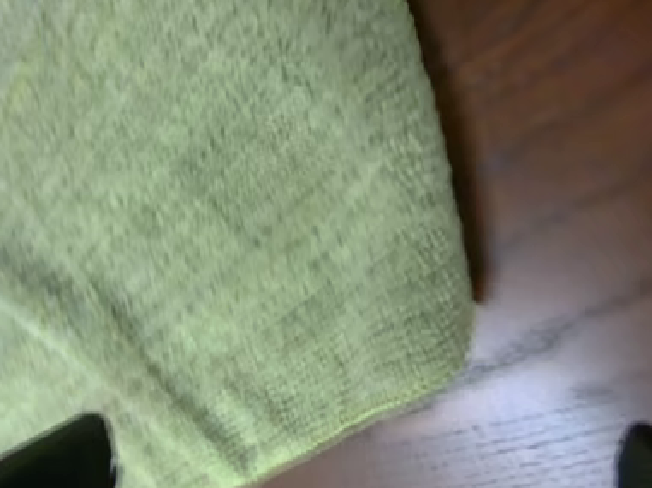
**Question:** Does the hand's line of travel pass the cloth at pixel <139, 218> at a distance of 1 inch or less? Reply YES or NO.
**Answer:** NO.

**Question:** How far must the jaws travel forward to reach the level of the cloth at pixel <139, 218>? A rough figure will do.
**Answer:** ~0.09 meters.

